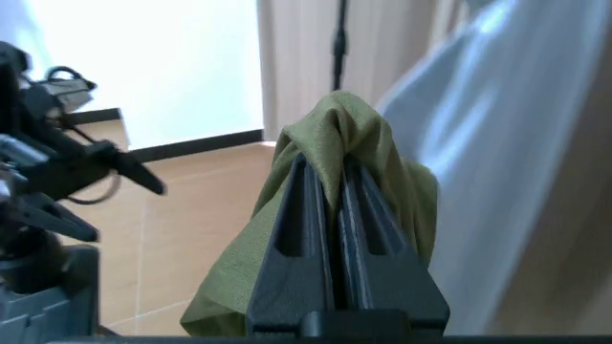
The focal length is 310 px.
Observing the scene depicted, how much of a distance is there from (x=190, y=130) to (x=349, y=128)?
6.543 feet

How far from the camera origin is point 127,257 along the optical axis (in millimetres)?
1224

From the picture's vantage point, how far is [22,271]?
45.6cm

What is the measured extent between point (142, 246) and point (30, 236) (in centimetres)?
89.1

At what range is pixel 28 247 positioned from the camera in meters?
0.455

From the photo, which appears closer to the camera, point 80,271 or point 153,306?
point 80,271

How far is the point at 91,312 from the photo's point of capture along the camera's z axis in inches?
18.67

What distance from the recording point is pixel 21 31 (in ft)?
5.860

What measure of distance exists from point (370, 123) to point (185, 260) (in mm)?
1251

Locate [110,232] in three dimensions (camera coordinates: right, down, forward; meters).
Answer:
(-0.851, 0.262, 1.342)

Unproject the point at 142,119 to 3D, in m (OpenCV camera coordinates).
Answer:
(-0.964, -0.313, 1.822)

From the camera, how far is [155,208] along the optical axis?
4.852ft

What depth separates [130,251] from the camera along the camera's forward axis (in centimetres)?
124.8

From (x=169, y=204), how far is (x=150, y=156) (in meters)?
0.525

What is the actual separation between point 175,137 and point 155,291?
3.580ft

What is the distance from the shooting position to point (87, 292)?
0.498 metres

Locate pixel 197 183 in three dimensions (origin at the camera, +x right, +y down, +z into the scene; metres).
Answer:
(-0.570, 0.059, 1.641)

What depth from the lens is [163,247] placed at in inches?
50.04

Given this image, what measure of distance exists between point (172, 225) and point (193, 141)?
71.0 cm
